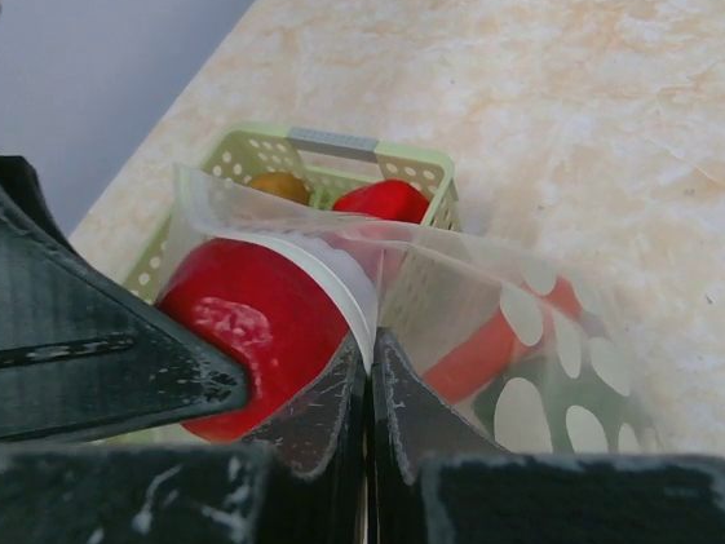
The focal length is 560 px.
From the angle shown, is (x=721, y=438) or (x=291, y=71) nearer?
(x=721, y=438)

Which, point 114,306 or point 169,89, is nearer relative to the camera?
point 114,306

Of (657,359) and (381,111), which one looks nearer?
(657,359)

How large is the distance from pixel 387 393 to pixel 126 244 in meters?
0.523

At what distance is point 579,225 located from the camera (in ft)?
1.297

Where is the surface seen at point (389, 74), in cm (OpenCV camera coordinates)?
(2.7, -19.5, 54.7)

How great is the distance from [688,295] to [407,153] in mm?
203

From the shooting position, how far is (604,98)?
441 mm

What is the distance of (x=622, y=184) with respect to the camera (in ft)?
1.308

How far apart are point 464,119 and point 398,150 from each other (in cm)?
12.9

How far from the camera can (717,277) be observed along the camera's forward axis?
34.3 cm

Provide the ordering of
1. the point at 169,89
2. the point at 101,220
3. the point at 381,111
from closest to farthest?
the point at 381,111, the point at 101,220, the point at 169,89

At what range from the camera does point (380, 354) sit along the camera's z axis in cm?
12.4

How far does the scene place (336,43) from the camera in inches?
23.75

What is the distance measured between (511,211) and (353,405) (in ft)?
1.153

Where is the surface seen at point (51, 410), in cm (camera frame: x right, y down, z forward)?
(-7.9, 3.5, 14.4)

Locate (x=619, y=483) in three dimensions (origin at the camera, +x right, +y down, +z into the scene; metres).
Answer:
(0.015, 0.012, 0.032)

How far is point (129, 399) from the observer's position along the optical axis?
0.151 meters

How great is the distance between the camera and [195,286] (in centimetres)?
17.0

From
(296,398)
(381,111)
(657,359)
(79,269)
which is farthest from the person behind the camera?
(381,111)

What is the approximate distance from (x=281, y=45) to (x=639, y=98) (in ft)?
1.294

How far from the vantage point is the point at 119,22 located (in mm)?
637

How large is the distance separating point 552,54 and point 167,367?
1.485 ft
